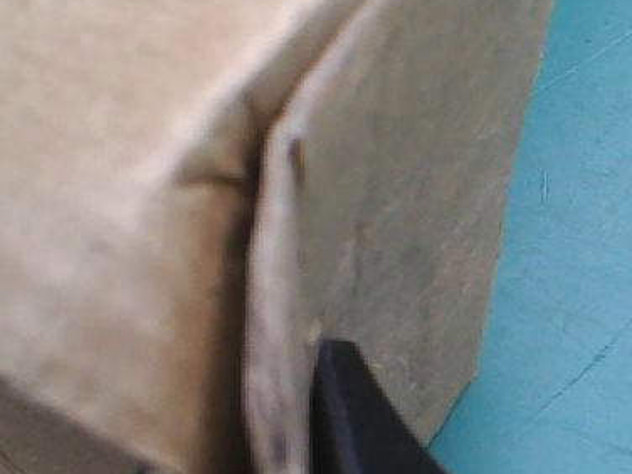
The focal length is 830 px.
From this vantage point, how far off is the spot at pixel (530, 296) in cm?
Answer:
23.8
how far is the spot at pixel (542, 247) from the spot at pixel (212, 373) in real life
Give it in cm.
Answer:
18.1
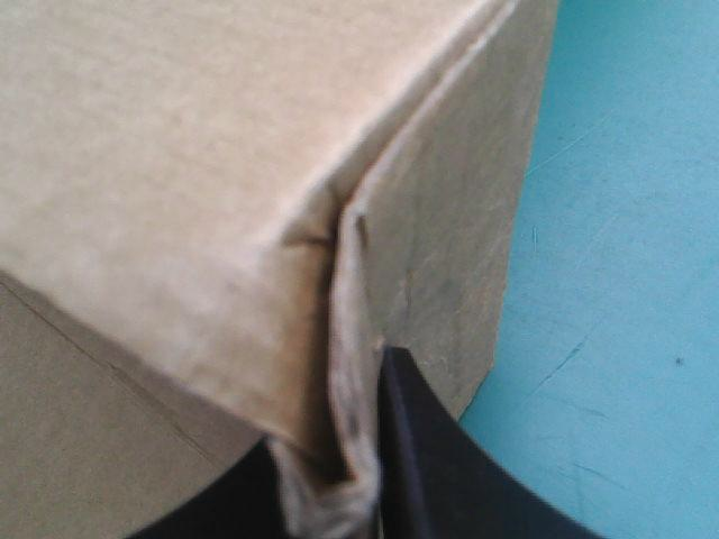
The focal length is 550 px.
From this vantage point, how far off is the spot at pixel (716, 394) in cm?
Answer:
20.3
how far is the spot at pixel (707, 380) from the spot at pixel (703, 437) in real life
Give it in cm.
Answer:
2.1
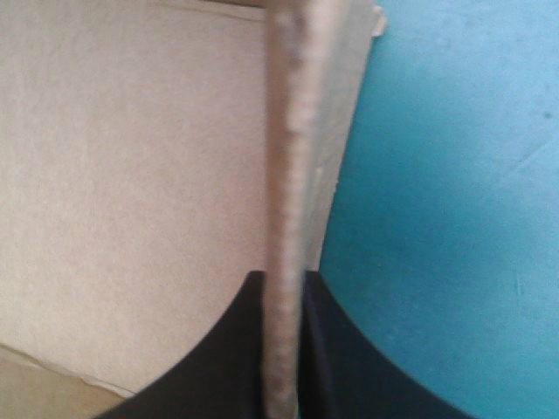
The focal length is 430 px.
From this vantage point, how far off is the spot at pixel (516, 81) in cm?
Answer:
13.0
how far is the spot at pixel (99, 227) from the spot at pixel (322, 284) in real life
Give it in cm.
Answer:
11.7
